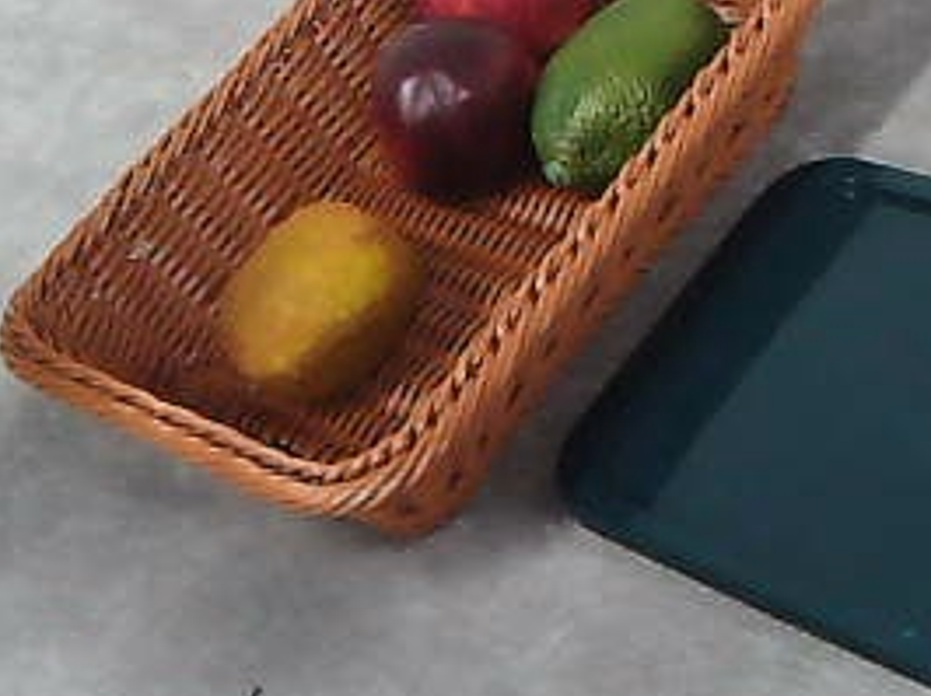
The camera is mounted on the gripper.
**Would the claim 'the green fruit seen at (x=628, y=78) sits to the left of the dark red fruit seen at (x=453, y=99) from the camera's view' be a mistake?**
yes

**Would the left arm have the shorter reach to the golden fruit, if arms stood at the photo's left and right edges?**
yes

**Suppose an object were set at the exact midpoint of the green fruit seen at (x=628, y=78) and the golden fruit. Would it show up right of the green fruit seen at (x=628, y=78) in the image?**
no

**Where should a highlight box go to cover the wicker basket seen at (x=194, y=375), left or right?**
left

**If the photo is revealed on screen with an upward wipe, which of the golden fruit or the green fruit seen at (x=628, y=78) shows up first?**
the golden fruit

